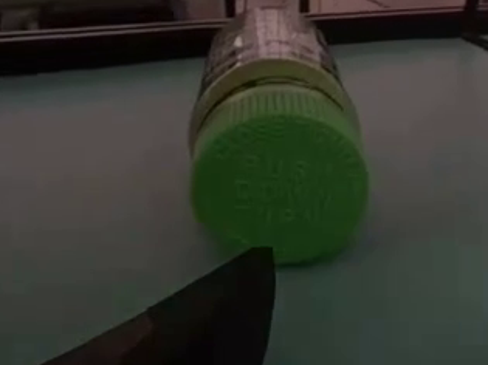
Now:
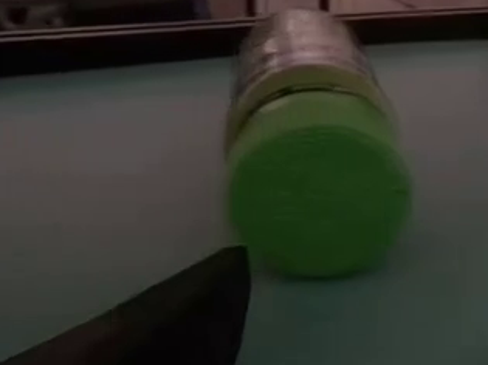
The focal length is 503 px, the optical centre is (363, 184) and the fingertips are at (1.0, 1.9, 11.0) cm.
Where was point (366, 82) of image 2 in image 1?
[326, 77]
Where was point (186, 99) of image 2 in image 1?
[157, 102]
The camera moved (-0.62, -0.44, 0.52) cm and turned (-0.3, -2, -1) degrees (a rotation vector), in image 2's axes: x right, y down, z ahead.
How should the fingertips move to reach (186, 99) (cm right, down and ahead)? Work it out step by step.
Same point in image 1: (157, 102)
Lens distortion: small
Corrected for the turn = (157, 102) rotated by (0.3, 2, 1) degrees = (179, 97)
Parallax in x = 179 − 186 = -7 px, too small to triangulate
Depth by eye ≈ 28.1 cm
Right of the camera = (x − centre x) × depth ÷ focal length = (186 − 363) × 28.1 ÷ 503 = -9.9 cm
Down from the camera = (y − centre y) × depth ÷ focal length = (99 − 184) × 28.1 ÷ 503 = -4.7 cm
Offset = (right, down, depth) − fingertips = (-9.9, -4.7, 28.1) − (1.0, 1.9, 11.0) = (-10.9, -6.6, 17.1) cm
Would the fingertips close on that exact spot? no
